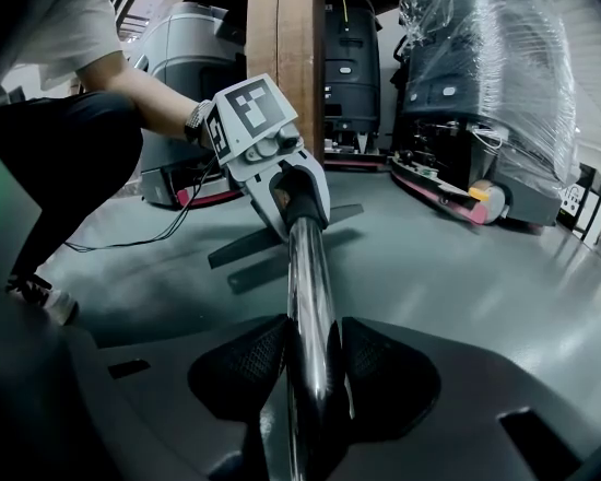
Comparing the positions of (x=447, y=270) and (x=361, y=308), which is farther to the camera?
(x=447, y=270)

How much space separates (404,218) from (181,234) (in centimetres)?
58.6

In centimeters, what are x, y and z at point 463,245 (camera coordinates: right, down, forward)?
(38.3, 1.5, 28.5)

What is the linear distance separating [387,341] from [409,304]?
18.5cm

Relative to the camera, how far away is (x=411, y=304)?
0.193 metres

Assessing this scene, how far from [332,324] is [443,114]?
70.3cm

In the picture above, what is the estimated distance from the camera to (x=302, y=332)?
94mm

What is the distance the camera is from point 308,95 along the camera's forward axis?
0.269 metres

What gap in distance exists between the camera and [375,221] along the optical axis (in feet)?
1.259

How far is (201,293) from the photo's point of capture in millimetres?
230

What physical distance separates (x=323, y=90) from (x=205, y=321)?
56.8cm

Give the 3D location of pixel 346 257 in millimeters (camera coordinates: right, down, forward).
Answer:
(81, 30, 282)

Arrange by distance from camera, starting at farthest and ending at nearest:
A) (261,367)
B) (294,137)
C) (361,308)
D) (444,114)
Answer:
(444,114), (361,308), (294,137), (261,367)

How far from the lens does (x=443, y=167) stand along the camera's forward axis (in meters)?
0.458

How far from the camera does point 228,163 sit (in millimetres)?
165

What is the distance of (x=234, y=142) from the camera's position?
13.8cm

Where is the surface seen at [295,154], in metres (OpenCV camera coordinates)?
(-0.008, -0.113, 0.203)

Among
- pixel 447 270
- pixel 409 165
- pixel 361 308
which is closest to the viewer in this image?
pixel 361 308

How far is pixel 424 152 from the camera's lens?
51.4 centimetres

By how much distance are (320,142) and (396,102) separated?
4.059ft

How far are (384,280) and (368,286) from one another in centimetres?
3.0

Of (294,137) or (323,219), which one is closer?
(294,137)

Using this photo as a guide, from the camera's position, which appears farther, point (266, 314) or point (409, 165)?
point (409, 165)
